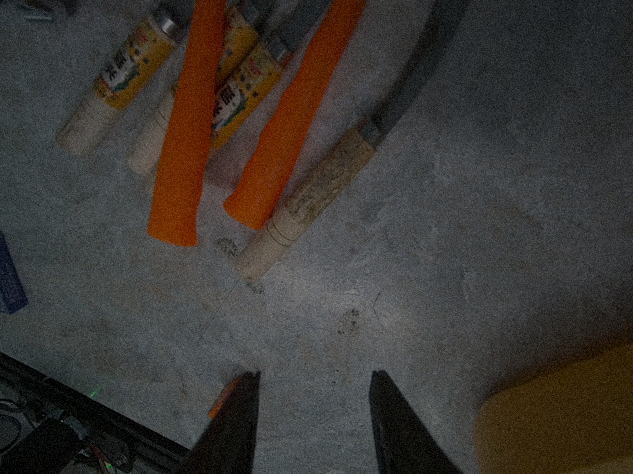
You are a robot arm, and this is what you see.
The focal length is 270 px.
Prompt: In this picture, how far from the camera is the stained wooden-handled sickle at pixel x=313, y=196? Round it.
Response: 7 inches

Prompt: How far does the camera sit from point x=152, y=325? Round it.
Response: 11 inches

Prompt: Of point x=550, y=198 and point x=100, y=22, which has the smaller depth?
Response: point x=550, y=198

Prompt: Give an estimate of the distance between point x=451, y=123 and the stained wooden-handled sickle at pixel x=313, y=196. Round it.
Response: 3 inches

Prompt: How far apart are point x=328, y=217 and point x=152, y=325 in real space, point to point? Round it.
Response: 9 inches

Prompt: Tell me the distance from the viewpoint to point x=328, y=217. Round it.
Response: 8 inches

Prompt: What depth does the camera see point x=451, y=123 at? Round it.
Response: 6 inches

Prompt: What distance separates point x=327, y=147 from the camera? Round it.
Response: 7 inches

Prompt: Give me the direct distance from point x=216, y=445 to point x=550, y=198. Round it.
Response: 8 inches

